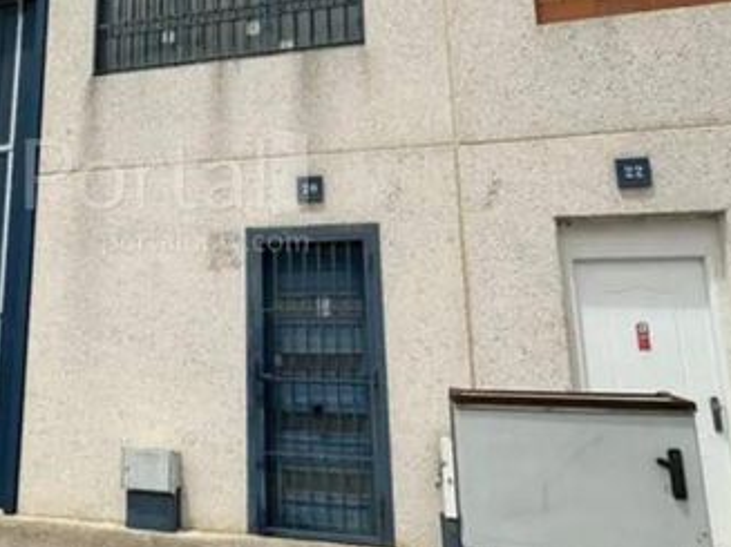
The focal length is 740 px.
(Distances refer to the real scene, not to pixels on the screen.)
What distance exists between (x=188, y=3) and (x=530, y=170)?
3175mm

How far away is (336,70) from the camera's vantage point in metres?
5.96

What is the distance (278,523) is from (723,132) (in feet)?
13.5

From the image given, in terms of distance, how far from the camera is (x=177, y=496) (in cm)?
571

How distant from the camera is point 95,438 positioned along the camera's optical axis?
230 inches

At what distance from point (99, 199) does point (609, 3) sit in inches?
167

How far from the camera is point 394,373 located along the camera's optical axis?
5713 mm

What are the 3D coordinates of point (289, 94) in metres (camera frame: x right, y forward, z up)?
(-0.64, 6.00, 1.49)

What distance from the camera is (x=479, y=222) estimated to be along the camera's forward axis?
576 centimetres

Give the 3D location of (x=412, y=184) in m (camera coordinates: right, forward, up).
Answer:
(0.30, 5.83, 0.70)

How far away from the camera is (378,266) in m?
5.80

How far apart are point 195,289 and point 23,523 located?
7.63ft

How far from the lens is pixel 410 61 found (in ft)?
19.4

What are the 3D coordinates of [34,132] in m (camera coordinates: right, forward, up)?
(-3.01, 6.18, 1.29)

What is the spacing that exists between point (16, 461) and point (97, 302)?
4.89ft

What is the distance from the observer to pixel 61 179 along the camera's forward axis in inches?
241

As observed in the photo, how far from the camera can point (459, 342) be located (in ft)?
18.6
